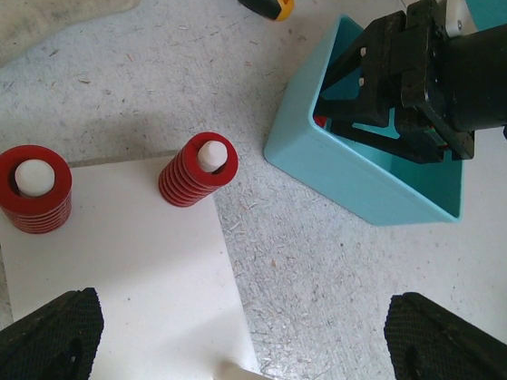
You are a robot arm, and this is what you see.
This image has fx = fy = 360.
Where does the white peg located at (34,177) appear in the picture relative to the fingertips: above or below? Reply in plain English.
In the picture, the white peg located at (34,177) is above the fingertips.
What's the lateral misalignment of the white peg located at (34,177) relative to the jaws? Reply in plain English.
8.3 cm to the left, approximately.
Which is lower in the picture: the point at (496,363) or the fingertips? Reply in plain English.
The point at (496,363) is lower in the picture.
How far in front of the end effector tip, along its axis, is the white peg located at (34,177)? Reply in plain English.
5.3 cm forward.
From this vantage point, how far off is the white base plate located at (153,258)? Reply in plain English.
20.8 cm or so.
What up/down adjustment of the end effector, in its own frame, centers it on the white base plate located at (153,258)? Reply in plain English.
Move the gripper 5.6 cm down.
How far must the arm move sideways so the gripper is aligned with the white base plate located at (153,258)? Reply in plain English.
5.6 cm to the left, more or less.
